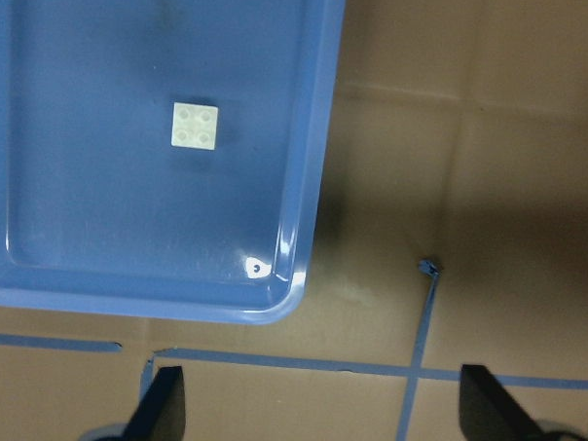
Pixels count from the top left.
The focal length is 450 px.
At what distance from the camera does the blue tray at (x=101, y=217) appear?
a. 28.8 in
b. 7.6 in
c. 14.8 in
c
How far apart sideways are the gripper tips and the blue tray, and in what direction?
a. left 6.7 in
b. right 6.7 in
a
Should the arm shift up or down, in the image from its camera, to be aimed at the blue tray?
a. down
b. up
b
